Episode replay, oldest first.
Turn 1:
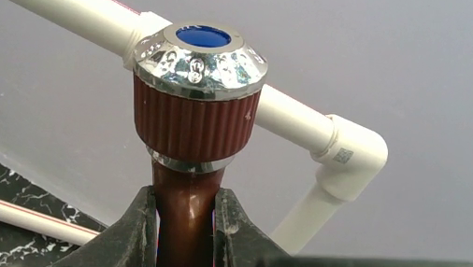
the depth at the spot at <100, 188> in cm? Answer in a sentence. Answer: In camera coordinates, the spot at <100, 188> has a depth of 61.1 centimeters.
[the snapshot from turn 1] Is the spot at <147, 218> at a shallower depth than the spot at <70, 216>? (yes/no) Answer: Yes.
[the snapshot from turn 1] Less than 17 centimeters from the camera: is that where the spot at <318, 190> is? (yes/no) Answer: No.
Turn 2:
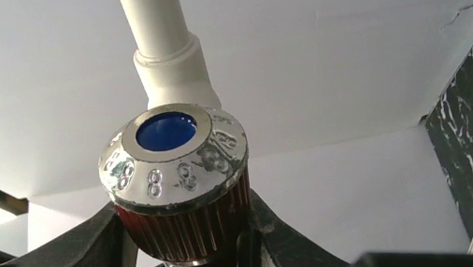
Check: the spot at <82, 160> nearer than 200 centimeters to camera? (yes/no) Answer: Yes.
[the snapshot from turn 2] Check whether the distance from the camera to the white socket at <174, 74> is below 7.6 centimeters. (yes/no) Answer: No.
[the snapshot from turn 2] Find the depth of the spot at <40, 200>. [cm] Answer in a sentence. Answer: The camera depth at the spot at <40, 200> is 98.7 centimeters.
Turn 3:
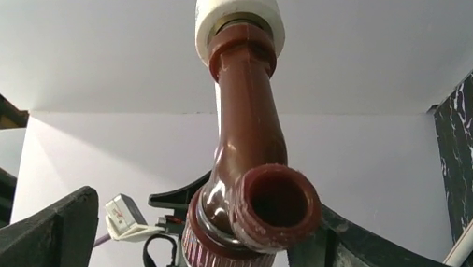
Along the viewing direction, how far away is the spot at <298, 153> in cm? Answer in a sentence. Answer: The camera's distance to the spot at <298, 153> comes out to 92.2 centimeters.
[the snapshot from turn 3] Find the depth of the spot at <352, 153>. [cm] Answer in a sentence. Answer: The spot at <352, 153> is at a depth of 91.6 centimeters.
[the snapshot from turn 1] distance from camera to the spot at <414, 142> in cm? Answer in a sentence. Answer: The spot at <414, 142> sits 54.3 centimeters from the camera.
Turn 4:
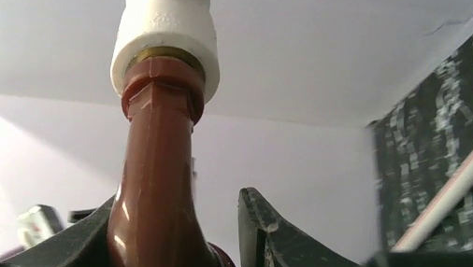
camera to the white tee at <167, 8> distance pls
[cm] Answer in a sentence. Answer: In camera coordinates, the white tee at <167, 8> has a depth of 13.7 centimeters.
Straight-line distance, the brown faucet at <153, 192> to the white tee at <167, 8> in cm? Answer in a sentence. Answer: The actual distance between the brown faucet at <153, 192> and the white tee at <167, 8> is close to 6.9 centimeters.
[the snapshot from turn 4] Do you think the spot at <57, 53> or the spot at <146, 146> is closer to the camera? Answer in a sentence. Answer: Comparing how far the spot at <57, 53> and the spot at <146, 146> are from the camera, the nearer is the spot at <146, 146>.
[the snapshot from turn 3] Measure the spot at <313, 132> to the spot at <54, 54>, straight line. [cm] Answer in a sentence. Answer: distance from the spot at <313, 132> to the spot at <54, 54> is roughly 57.7 centimeters
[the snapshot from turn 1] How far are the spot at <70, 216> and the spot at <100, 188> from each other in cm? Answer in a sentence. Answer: The estimated distance from the spot at <100, 188> to the spot at <70, 216> is 6.0 centimeters.
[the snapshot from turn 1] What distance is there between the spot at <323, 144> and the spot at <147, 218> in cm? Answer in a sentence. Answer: The 3D distance between the spot at <323, 144> and the spot at <147, 218> comes to 17.1 centimeters.
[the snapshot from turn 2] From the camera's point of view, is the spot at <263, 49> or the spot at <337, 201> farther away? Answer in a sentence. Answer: Comparing the spot at <337, 201> with the spot at <263, 49>, the object at greater depth is the spot at <337, 201>.
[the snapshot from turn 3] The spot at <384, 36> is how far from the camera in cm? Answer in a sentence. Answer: The camera depth at the spot at <384, 36> is 68.7 centimeters.
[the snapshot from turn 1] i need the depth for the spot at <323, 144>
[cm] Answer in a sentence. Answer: Along the camera's viewing axis, the spot at <323, 144> is 26.0 centimeters out.
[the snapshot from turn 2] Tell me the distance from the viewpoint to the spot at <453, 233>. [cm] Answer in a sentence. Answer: The spot at <453, 233> is at a depth of 83.3 centimeters.
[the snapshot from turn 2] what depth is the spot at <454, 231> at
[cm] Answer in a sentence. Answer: Judging by eye, the spot at <454, 231> is 83.5 centimeters from the camera.
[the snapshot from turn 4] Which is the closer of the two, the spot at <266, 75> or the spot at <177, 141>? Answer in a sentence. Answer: Comparing how far the spot at <266, 75> and the spot at <177, 141> are from the camera, the nearer is the spot at <177, 141>.
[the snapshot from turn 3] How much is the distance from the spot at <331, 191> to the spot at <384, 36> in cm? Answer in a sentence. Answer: Measured in 3D, the distance from the spot at <331, 191> to the spot at <384, 36> is 35.1 centimeters.
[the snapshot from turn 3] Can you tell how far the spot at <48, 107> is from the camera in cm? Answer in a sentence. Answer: The distance between the lens and the spot at <48, 107> is 99.1 centimeters.
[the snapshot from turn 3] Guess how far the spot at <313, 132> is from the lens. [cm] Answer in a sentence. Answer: Measured from the camera, the spot at <313, 132> is 93.8 centimeters away.
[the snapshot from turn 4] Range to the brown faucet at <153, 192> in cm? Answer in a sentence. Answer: The brown faucet at <153, 192> appears at a camera distance of 9.7 centimeters.
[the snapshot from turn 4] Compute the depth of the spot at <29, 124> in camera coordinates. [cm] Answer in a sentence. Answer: Relative to the camera, the spot at <29, 124> sits at a depth of 88.9 centimeters.
